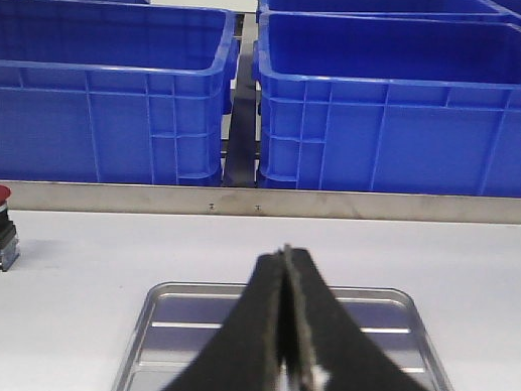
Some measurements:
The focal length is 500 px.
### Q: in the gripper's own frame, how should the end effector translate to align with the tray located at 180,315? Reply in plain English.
To aim the arm at the tray located at 180,315, jog it 3.4 inches to the left and 8.2 inches down.

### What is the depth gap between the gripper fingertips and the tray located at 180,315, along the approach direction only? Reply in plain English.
Moving straight along its axis, the tool tip reaches the level of the tray located at 180,315 after 9.9 inches.

